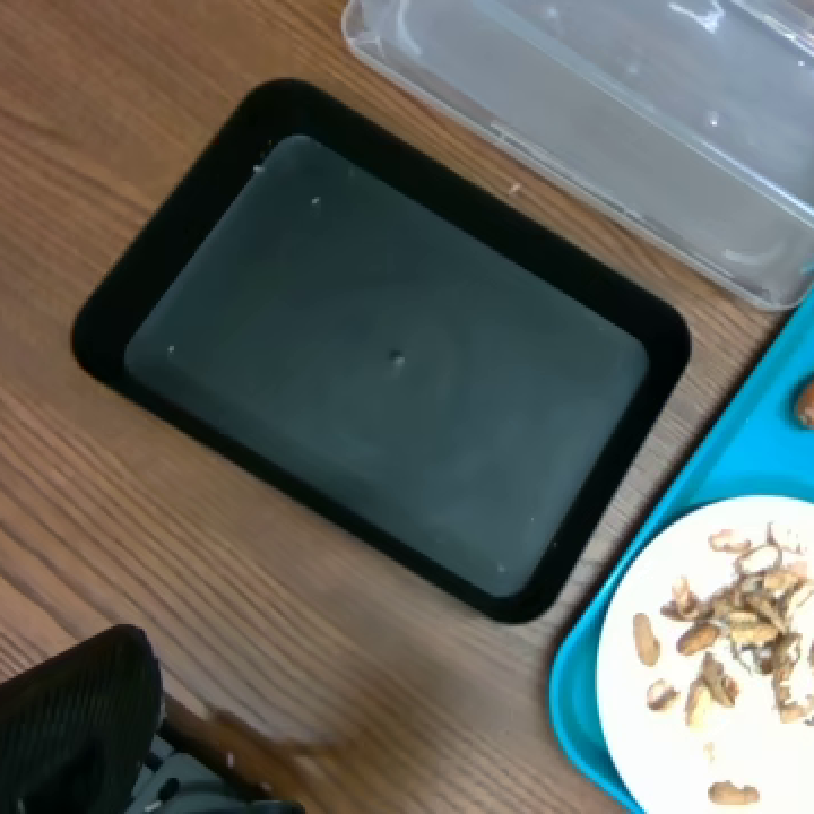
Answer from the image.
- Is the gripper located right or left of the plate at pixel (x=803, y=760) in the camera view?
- Left.
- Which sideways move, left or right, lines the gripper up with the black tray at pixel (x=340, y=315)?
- Left.
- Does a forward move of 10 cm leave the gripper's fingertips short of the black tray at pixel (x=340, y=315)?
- Yes.
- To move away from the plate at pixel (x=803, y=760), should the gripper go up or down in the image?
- Up.
